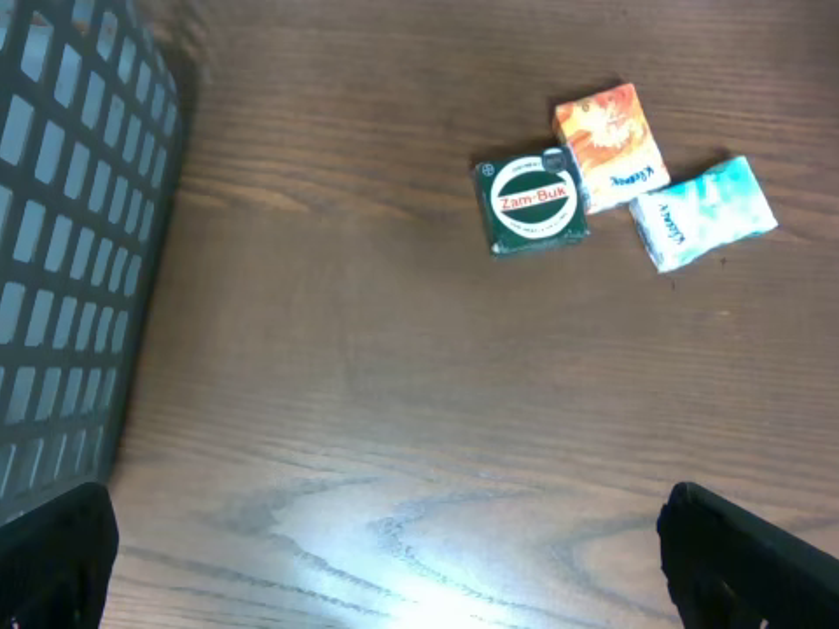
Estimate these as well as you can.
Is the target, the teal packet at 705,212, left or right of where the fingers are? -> right
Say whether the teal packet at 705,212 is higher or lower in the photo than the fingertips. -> higher
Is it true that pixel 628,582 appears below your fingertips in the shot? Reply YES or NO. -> YES
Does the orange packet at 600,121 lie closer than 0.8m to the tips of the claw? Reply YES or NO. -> YES
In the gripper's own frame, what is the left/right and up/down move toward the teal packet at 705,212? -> right by 0.203m / down by 0.025m
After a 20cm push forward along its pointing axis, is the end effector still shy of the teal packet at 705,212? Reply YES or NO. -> YES
